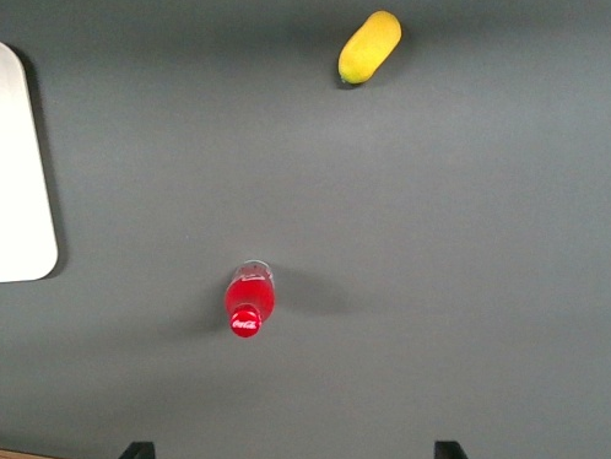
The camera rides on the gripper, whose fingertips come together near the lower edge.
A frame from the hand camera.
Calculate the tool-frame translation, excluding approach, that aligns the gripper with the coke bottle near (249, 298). 59 millimeters left, then 4 millimeters up.
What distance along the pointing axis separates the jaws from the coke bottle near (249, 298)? 301 millimeters.
